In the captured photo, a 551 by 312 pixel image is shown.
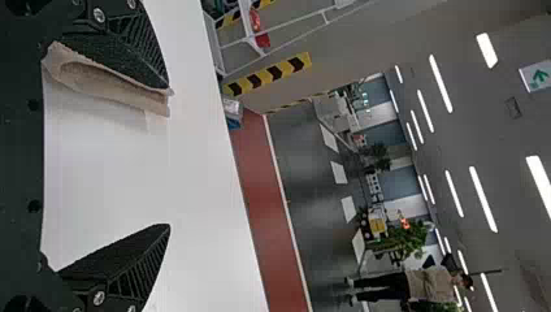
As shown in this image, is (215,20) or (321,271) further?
(321,271)

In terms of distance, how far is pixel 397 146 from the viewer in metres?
12.245

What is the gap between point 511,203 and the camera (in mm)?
4282

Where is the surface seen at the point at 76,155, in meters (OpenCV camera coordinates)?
(-0.209, 0.001, 0.287)

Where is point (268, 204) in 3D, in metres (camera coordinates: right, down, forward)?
(-0.116, 0.507, 2.873)

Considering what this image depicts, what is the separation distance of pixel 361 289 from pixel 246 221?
529.9cm

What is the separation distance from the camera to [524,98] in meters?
3.081

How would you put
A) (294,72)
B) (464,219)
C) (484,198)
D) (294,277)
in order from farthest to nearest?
(464,219)
(484,198)
(294,277)
(294,72)

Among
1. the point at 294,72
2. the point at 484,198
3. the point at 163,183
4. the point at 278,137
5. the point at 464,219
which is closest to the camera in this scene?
the point at 163,183

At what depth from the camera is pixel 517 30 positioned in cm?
283.1

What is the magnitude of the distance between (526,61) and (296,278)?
3.257 metres

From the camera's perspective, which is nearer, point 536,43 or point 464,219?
point 536,43

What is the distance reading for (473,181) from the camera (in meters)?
5.582

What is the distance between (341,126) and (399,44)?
253.96 inches

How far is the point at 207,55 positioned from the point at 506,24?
2.858m

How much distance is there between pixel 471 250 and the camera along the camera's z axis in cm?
780.3

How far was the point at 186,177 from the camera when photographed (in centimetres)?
43.2

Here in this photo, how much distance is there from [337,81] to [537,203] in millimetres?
3129

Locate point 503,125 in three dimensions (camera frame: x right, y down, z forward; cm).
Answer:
(300.5, -39.5, 375.2)

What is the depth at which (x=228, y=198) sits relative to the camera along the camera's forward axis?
0.518 meters

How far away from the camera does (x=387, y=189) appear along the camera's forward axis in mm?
12615

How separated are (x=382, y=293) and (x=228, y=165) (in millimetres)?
4965
